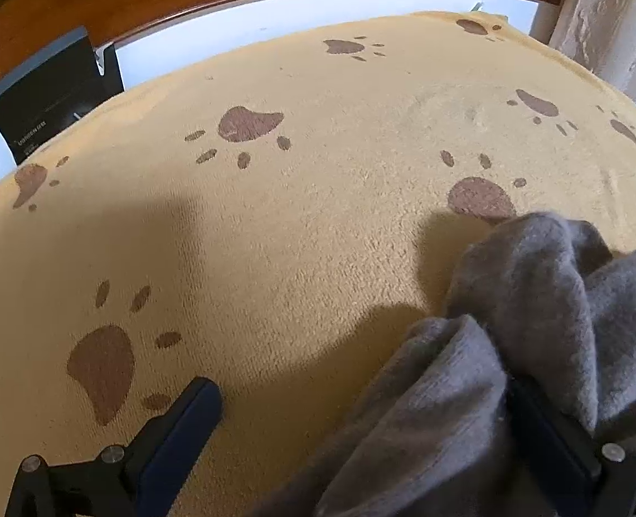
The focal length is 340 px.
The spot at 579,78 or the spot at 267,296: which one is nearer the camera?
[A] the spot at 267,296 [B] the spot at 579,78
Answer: [A]
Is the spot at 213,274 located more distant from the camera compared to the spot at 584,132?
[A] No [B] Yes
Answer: [A]
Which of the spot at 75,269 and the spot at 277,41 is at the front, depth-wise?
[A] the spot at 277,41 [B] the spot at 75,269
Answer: [B]
